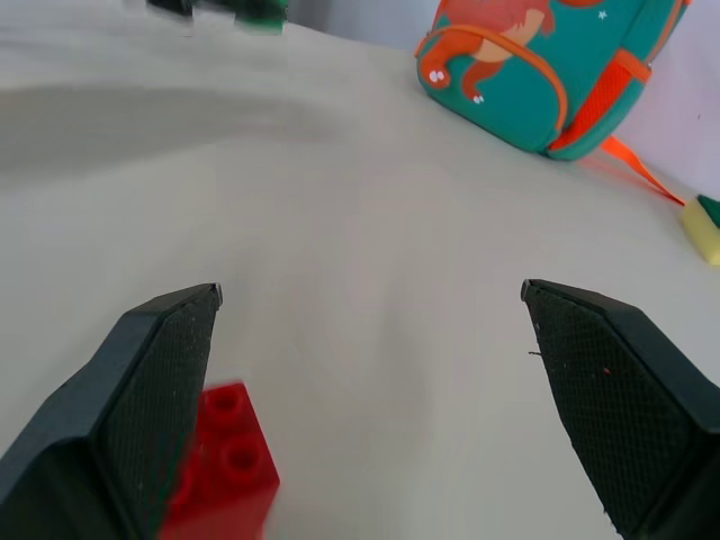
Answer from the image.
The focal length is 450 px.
Input: Camera distance of the spot at pixel column 551, row 293? Round it. Answer in a sentence.
Output: The estimated depth of the spot at pixel column 551, row 293 from the camera is 4 inches.
Input: Between the spot at pixel column 560, row 173 and the spot at pixel column 655, row 375, what's closest to the camera? Answer in a sentence.
Output: Of the two, the spot at pixel column 560, row 173 and the spot at pixel column 655, row 375, the one nearest the camera is the spot at pixel column 655, row 375.
Input: Guess how far the spot at pixel column 621, row 411 is from the lens. Round it. Answer in a sentence.
Output: The spot at pixel column 621, row 411 lies at roughly 3 inches from the camera.
Input: hey which is further back, the spot at pixel column 521, row 62 or the spot at pixel column 561, row 299
Answer in a sentence.
Output: Comparing the spot at pixel column 561, row 299 and the spot at pixel column 521, row 62, the more distant object is the spot at pixel column 521, row 62.
Input: Estimate the camera's range to the spot at pixel column 542, row 39. Round it. Answer in a sentence.
Output: From the lens, the spot at pixel column 542, row 39 is about 18 inches away.
Input: How far is it from the spot at pixel column 551, row 293 over to the spot at pixel column 621, row 411? Round it. Answer in a sentence.
Output: The estimated distance from the spot at pixel column 621, row 411 to the spot at pixel column 551, row 293 is 1 inch.
Input: Please give distance of the spot at pixel column 521, row 62 from the spot at pixel column 542, row 39. Round it. Answer in a sentence.
Output: The estimated distance from the spot at pixel column 542, row 39 to the spot at pixel column 521, row 62 is 1 inch.
